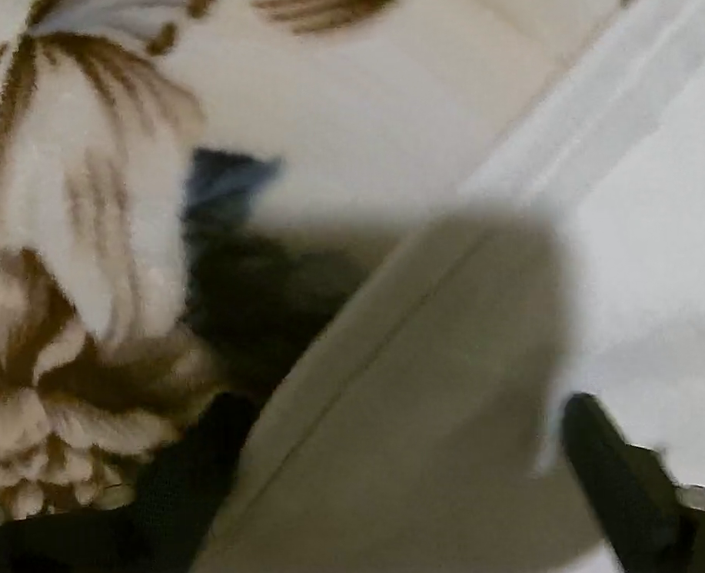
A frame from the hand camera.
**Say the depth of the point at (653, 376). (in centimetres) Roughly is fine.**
15 centimetres

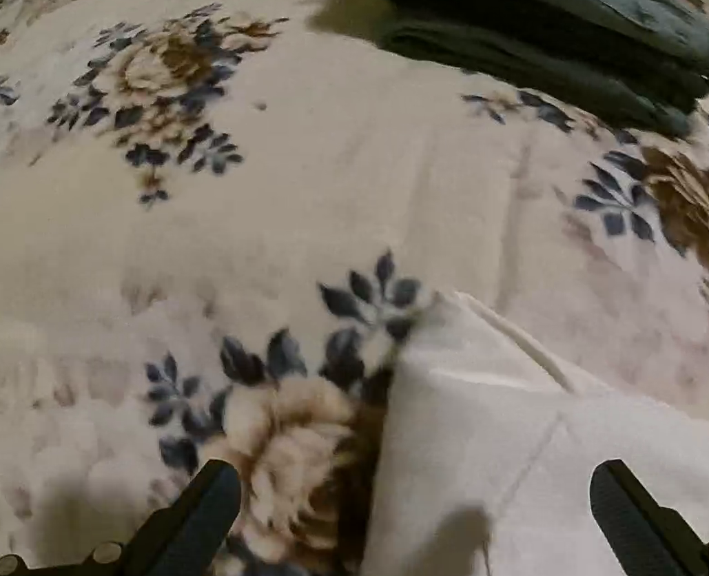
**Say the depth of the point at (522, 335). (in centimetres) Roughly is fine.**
22 centimetres

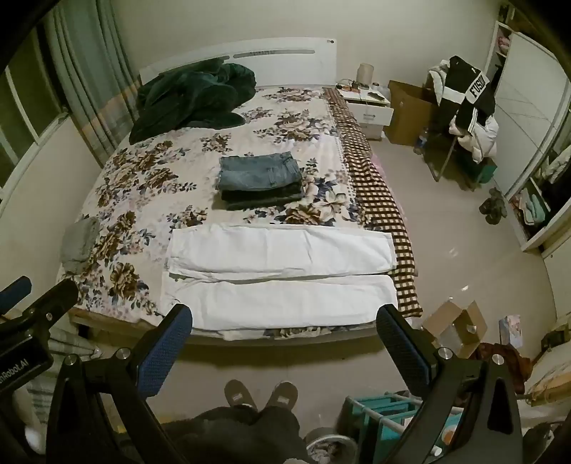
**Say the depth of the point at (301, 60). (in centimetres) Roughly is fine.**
142 centimetres

